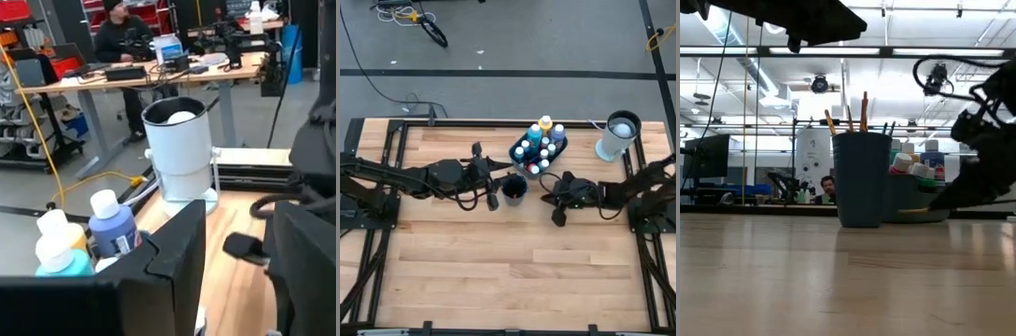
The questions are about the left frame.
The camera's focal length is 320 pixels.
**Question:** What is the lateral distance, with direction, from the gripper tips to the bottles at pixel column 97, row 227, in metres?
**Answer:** 0.140 metres to the left

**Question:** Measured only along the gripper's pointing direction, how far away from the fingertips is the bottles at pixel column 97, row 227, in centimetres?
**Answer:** 21.3 centimetres

